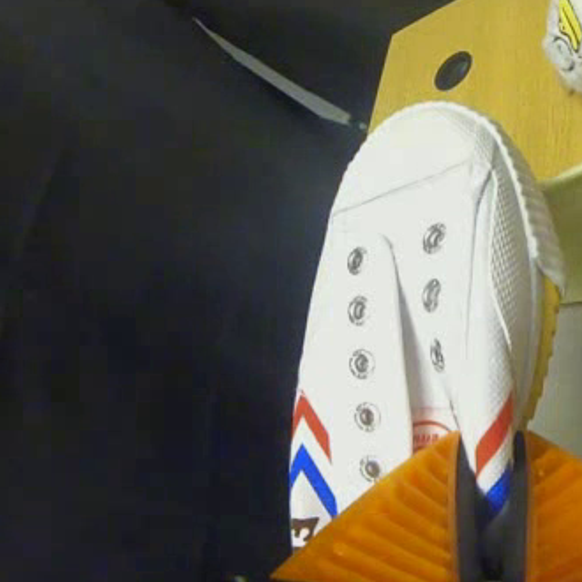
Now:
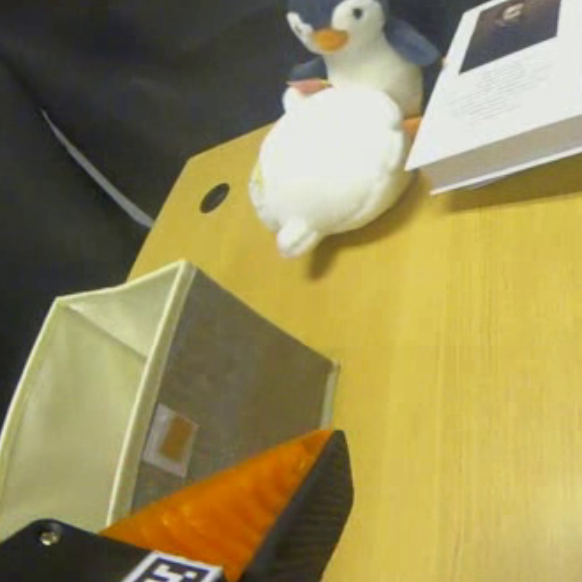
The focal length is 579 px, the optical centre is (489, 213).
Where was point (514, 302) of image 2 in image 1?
out of view
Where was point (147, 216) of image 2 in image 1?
[347, 111]
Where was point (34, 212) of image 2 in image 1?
[213, 132]
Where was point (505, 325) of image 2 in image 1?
out of view
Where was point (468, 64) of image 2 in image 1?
out of view
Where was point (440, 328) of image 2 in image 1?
out of view
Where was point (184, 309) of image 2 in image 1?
out of view
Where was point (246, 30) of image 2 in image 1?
out of view
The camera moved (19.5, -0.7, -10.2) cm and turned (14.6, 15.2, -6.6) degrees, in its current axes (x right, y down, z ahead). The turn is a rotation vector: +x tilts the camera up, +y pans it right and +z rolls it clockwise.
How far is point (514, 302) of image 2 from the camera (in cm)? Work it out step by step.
In image 1: out of view, so can't triangulate
Depth by eye ≈ 42.2 cm
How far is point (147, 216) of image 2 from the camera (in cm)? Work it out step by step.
In image 1: (347, 111)
Lens distortion: too large to triangulate
Depth by eye ≈ 110.8 cm
